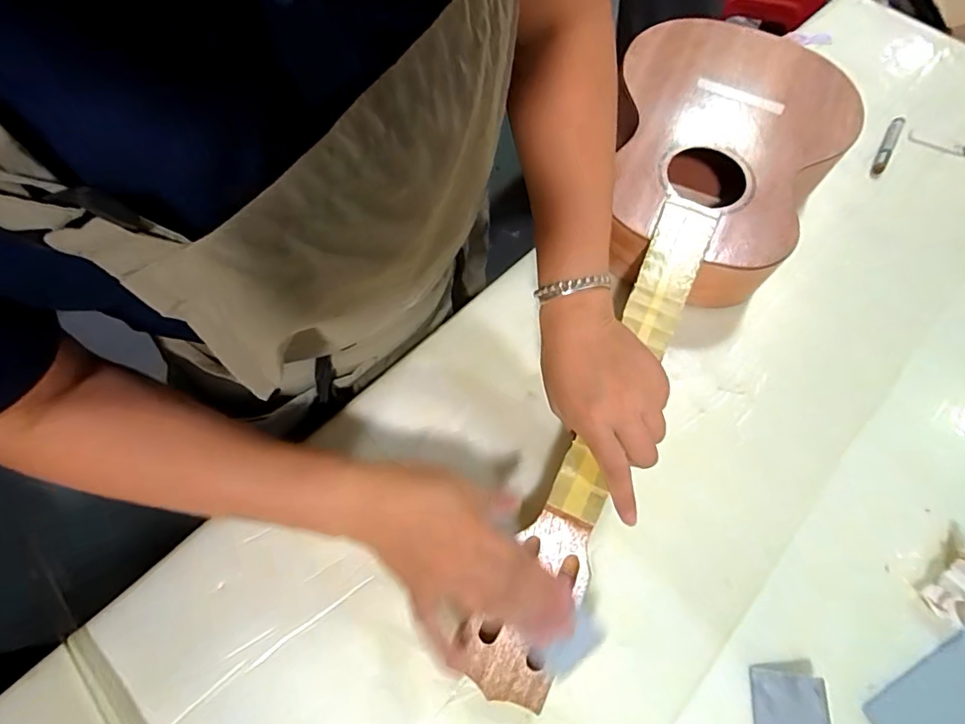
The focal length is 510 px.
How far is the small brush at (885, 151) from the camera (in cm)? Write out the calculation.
Edge pixels: (901, 116), (873, 178)
True span parallel to the image plane ≈ 7.7 cm
Span in pixels = sqrt((901 - 873)^2 + (178 - 116)^2) = 68 px
Depth = focal length * true span / span in pixels = 510 * 7.7 / 68 = 57.8 cm
